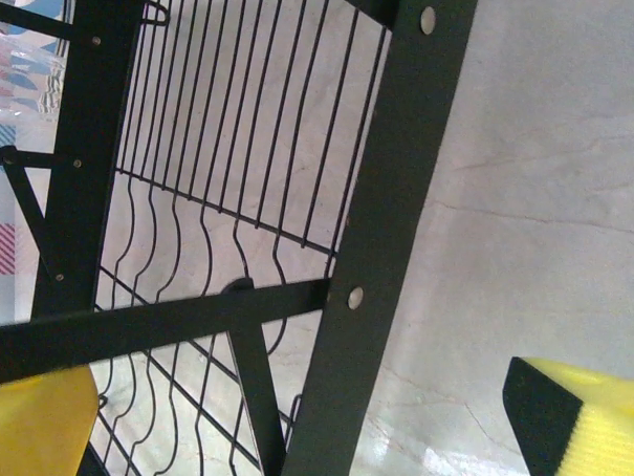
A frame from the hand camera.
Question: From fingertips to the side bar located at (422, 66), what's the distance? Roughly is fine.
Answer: Around 10 cm to the side bar located at (422, 66).

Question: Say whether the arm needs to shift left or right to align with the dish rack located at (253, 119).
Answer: Confirmed: left.

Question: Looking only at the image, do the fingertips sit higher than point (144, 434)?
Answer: Yes.

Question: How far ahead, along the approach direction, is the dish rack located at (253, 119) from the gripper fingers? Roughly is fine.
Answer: About 20 cm.

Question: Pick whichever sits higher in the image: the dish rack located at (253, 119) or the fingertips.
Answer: The dish rack located at (253, 119) is higher in the image.

